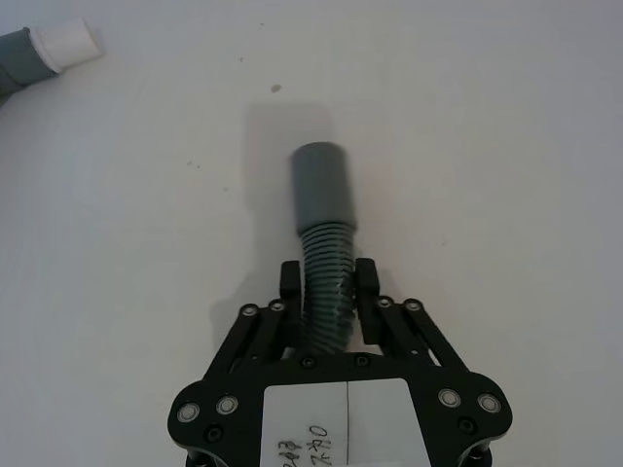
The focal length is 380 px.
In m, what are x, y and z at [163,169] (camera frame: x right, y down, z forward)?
(-0.071, -0.030, 0.180)

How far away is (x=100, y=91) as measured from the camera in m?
0.19

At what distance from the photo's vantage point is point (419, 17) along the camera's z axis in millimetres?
201

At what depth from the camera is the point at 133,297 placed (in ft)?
0.54

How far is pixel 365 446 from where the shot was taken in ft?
0.30

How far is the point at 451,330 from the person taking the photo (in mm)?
156

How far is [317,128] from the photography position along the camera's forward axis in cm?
18.3

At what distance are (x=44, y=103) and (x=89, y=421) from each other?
154 mm

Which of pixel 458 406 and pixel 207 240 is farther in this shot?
pixel 207 240

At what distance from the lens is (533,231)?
0.17m

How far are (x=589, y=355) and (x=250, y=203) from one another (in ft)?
0.51

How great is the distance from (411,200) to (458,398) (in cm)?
9.0

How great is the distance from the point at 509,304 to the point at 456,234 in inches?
1.41

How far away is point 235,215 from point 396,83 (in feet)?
0.34

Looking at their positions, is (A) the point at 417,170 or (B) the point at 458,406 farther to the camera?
(A) the point at 417,170

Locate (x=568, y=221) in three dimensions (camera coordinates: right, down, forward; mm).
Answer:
(113, -5, 168)

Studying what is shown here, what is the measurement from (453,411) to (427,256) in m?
0.07

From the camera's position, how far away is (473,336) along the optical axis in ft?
0.51

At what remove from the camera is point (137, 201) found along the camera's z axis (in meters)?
0.18

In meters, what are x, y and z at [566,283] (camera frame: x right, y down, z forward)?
(0.107, 0.021, 0.161)
